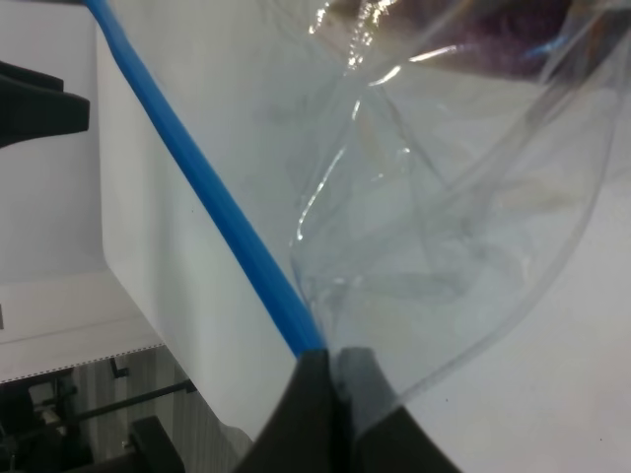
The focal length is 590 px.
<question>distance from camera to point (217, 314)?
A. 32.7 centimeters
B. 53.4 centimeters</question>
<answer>B. 53.4 centimeters</answer>
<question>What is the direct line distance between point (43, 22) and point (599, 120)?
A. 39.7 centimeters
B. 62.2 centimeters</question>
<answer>B. 62.2 centimeters</answer>
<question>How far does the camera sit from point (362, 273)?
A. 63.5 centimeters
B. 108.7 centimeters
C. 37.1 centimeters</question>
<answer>C. 37.1 centimeters</answer>
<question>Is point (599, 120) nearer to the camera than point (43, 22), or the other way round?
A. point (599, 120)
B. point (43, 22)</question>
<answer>A. point (599, 120)</answer>
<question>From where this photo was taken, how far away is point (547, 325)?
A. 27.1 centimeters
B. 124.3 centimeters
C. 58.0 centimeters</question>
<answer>A. 27.1 centimeters</answer>
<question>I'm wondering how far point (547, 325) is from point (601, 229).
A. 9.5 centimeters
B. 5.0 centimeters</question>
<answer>B. 5.0 centimeters</answer>
